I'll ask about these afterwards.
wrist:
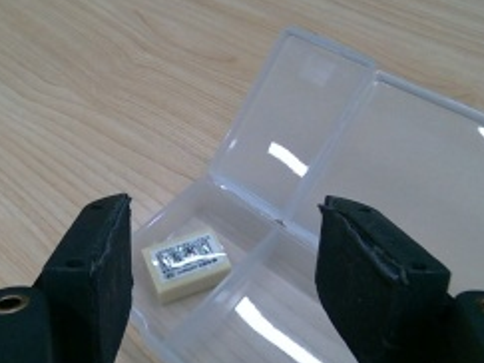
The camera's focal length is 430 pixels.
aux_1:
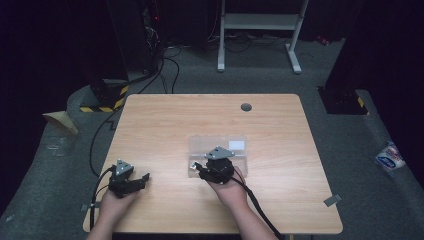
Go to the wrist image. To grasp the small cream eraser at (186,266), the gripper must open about 3.3 cm.
